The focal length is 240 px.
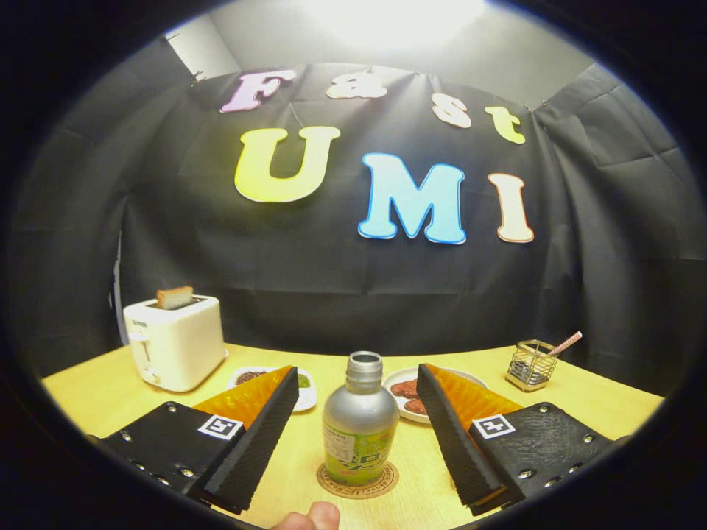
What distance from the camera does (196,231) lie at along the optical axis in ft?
1.88

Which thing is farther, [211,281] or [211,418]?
[211,281]

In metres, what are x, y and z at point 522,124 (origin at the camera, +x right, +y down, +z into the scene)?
(0.810, -0.806, 0.748)

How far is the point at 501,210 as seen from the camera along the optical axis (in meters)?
0.68

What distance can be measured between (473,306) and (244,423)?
699 millimetres

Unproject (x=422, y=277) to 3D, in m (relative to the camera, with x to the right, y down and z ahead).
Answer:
(0.184, 0.039, 0.628)

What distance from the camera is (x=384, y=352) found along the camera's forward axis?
1.985ft

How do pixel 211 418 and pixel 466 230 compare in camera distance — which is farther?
pixel 466 230

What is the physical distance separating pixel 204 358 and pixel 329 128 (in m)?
0.76

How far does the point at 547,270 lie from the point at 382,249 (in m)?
0.65

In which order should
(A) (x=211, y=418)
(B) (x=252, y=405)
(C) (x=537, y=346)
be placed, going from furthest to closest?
1. (C) (x=537, y=346)
2. (B) (x=252, y=405)
3. (A) (x=211, y=418)

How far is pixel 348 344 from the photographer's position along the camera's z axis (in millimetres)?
597

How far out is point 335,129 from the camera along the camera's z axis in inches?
25.04

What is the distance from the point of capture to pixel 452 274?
63.8 cm

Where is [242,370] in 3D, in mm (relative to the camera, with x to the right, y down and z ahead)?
(-208, 222, 375)

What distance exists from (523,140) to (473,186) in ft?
1.72

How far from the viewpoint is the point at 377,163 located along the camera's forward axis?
63.6 centimetres

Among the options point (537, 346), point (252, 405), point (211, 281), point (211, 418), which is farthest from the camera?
point (211, 281)

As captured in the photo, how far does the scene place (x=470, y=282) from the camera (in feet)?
2.11

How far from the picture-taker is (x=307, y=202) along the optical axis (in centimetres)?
61.0

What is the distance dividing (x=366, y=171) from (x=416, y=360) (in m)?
0.59

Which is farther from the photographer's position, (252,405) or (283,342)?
(283,342)

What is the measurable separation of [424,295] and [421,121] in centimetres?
66.8
